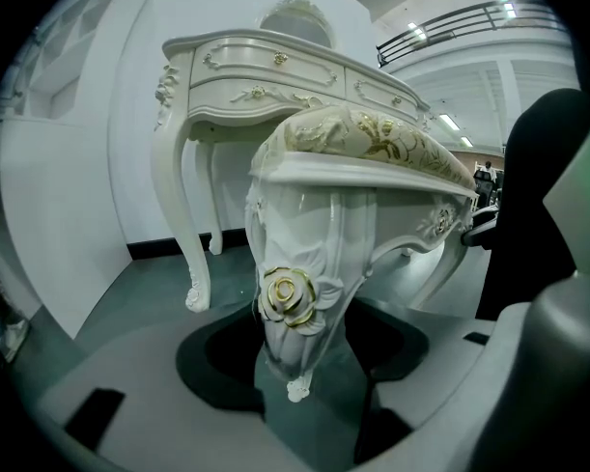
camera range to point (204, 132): 12.0in
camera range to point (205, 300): 13.0in
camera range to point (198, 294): 12.6in
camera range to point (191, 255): 11.4in
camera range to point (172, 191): 8.8in
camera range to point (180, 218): 9.9in
